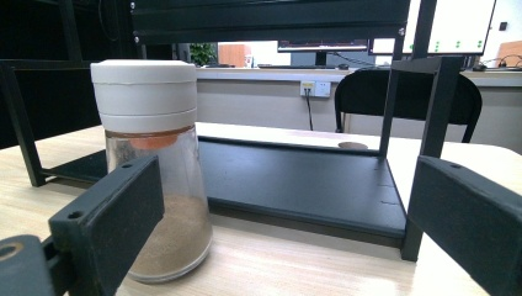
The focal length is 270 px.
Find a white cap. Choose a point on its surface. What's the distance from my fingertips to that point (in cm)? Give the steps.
Where the fingertips would meet: at (281, 163), depth: about 11.2 cm
White cap: at (145, 91), depth: about 16.2 cm
Ahead = object depth - fingertip depth = 16.2 - 11.2 = 5.0 cm
Right of the fingertips: about -7.8 cm
Down from the fingertips: about -4.0 cm
Total distance = sqrt(ahead^2 + right^2 + down^2) = sqrt(5.0^2 + (-7.8)^2 + (-4.0)^2) = 10.1 cm
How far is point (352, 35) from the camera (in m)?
0.33
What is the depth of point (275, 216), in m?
0.27
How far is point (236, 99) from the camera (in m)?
1.76
